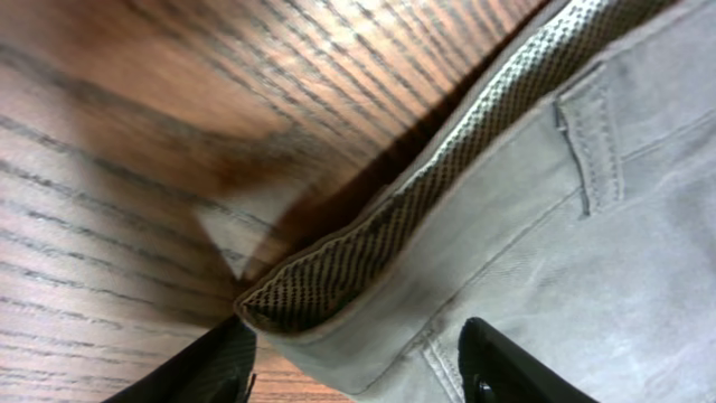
Q: How far back from the lens is point [449, 202]? Answer in a sentence.
A: Its depth is about 86 mm.
Q: I want to know how far point [175, 338] is from the camera. Tell me briefly.
A: 91 mm or so.
Q: Estimate the camera's range to point [223, 327]. Answer in a sentence.
A: It's 81 mm away.
Q: How far apart are point [449, 202] and point [385, 114] in real space, point to point? Tell me briefly.
A: Close to 26 mm.
Q: Does the gap between the lens and point [410, 80] exceed 43 mm?
A: Yes.
Q: From where this photo was taken, how far away is point [385, 114]? Tell me briefly.
A: Depth: 75 mm.
Q: How far apart are point [175, 338] and point [559, 202] in real space, point to point? Tell me briefly.
A: Roughly 108 mm.
